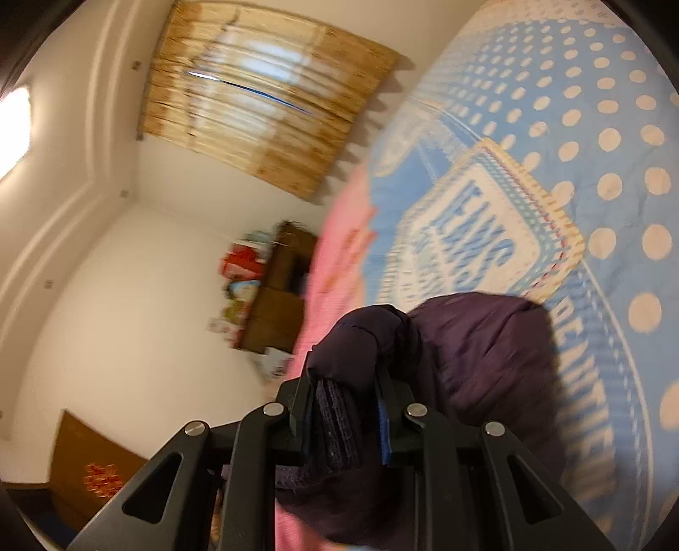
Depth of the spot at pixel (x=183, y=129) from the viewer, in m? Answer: Approximately 1.615 m.
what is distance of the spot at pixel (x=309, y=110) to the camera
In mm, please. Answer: It's about 1554 mm away.
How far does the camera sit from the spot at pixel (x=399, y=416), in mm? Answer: That's 74 mm.
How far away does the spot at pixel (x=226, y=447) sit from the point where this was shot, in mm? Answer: Roughly 62 mm.
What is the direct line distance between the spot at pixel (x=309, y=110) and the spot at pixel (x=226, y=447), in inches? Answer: 79.3 in or so.
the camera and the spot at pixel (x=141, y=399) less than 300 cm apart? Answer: yes
